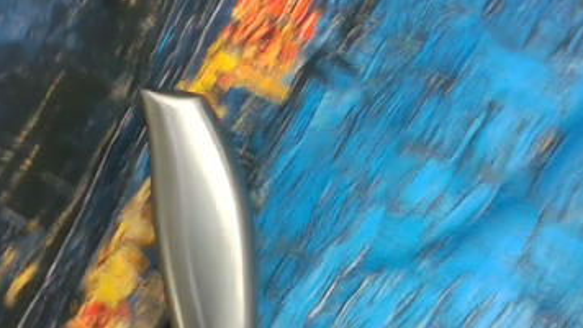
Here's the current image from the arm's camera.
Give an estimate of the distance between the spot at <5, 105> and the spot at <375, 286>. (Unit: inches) 6.5 inches
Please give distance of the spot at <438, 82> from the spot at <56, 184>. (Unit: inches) 6.2 inches
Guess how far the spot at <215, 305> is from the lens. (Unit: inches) 6.3 inches
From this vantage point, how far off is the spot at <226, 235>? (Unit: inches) 6.5 inches
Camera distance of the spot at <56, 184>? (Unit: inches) 11.5 inches
